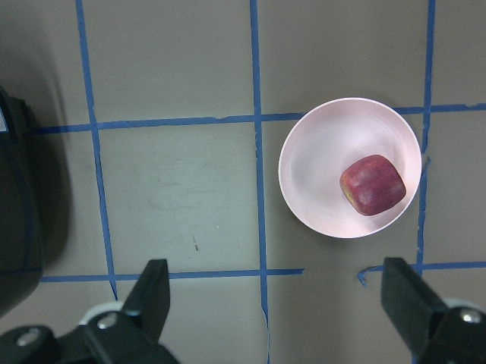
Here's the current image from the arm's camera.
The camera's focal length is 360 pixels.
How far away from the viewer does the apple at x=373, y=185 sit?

About 436 millimetres

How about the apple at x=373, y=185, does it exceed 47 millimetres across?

Yes

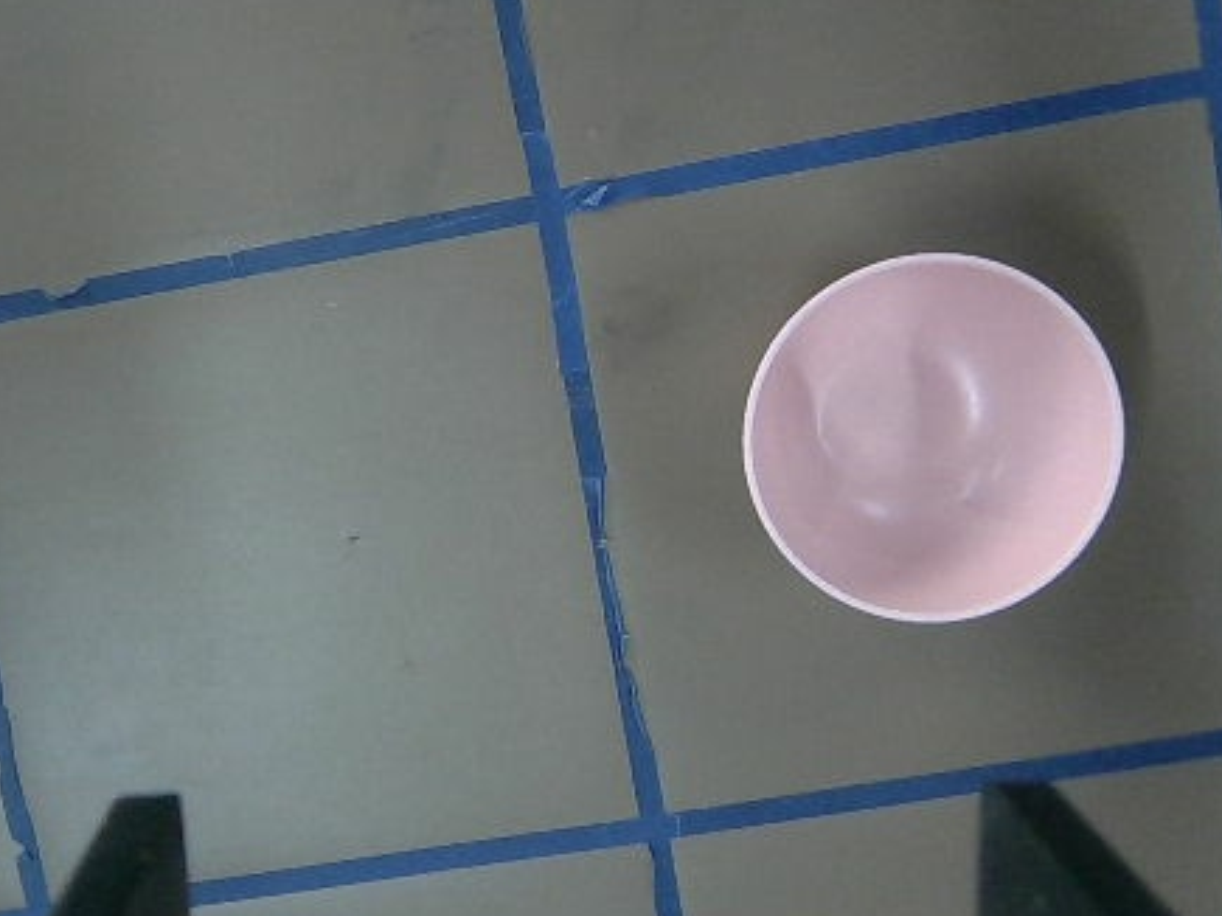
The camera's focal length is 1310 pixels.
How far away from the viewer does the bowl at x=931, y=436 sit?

About 455 millimetres

